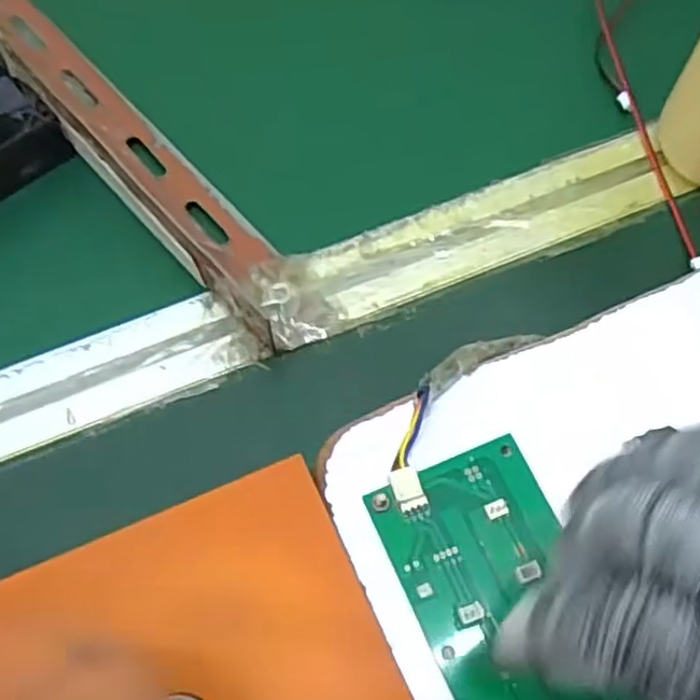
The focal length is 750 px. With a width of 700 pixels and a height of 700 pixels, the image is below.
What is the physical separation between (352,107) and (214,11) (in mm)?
109

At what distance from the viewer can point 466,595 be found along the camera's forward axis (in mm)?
268

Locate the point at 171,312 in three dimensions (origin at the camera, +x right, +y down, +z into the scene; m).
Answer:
(-0.080, -0.014, 0.353)

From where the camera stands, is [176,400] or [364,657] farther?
[176,400]

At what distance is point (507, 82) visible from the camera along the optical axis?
0.578m

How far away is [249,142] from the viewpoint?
563 mm

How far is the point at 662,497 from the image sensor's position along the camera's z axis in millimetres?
176

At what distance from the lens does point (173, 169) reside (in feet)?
1.282

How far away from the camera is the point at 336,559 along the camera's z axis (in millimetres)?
272

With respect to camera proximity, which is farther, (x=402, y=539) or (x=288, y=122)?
(x=288, y=122)

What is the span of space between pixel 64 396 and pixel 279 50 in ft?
1.082

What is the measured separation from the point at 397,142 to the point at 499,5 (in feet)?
0.368

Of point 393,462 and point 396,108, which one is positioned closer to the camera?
point 393,462

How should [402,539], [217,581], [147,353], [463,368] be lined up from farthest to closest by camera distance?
[147,353], [463,368], [402,539], [217,581]

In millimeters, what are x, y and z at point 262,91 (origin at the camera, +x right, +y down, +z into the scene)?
(-59, -174, 563)

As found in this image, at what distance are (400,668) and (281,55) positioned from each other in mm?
446

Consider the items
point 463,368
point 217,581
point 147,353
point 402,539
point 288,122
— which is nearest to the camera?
point 217,581

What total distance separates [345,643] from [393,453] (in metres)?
0.077

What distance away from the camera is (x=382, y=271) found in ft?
1.175

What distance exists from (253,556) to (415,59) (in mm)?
432

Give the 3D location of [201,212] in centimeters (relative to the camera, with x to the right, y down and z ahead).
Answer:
(-7.0, -6.2, 38.0)

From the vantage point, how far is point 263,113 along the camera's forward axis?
56.6 centimetres

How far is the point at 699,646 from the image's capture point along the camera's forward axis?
0.523ft
